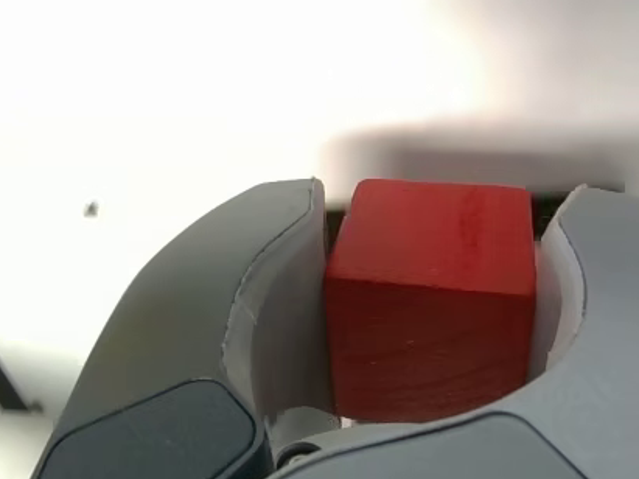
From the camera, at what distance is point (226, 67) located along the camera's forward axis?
0.180m

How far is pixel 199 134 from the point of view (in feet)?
0.640

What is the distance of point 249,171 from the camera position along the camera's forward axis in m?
0.199

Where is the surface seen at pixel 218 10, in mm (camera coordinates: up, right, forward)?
(65, -29, 172)

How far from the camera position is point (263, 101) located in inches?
7.24

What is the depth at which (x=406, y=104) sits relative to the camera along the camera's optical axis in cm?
17.4

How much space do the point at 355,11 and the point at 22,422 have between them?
0.272m

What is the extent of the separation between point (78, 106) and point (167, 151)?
32 mm

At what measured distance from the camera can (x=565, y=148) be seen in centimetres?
17.1

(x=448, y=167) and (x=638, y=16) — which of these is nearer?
(x=638, y=16)

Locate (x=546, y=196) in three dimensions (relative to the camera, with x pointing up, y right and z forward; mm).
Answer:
(13, 68, 180)

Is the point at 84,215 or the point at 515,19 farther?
the point at 84,215

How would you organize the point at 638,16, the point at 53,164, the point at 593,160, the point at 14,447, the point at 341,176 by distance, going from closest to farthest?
the point at 638,16 < the point at 593,160 < the point at 341,176 < the point at 53,164 < the point at 14,447

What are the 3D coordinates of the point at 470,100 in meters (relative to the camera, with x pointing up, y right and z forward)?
(0.039, 0.042, 0.169)

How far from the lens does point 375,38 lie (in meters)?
0.166

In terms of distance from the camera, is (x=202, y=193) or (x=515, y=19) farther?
(x=202, y=193)

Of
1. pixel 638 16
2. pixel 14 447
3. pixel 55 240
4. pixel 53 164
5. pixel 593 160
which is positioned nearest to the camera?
pixel 638 16

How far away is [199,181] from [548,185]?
0.111 meters

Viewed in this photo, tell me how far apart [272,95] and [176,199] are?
5.5 centimetres

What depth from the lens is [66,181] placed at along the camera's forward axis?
21.8cm

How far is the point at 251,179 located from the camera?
20.0cm

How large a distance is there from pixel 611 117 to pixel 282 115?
0.305 ft

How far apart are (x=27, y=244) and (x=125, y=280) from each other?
0.042 meters
